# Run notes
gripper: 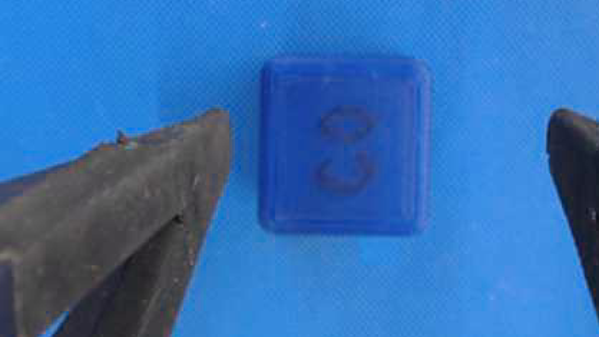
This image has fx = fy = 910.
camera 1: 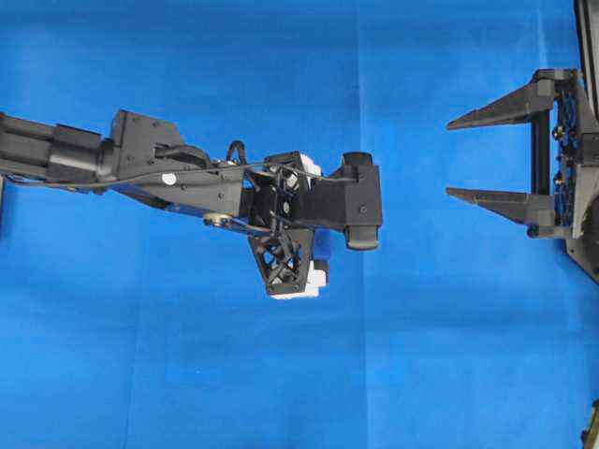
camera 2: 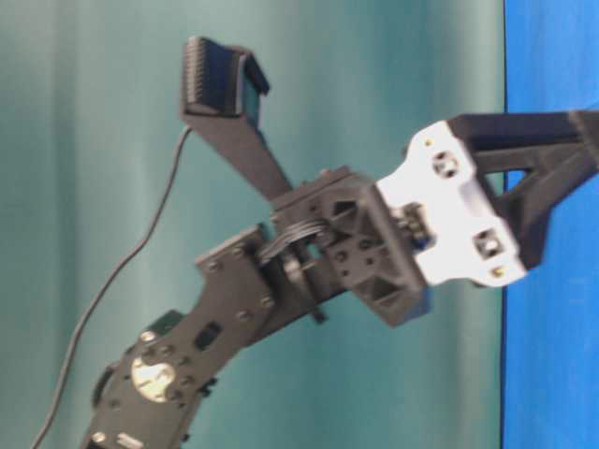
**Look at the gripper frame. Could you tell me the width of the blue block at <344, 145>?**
38 mm.

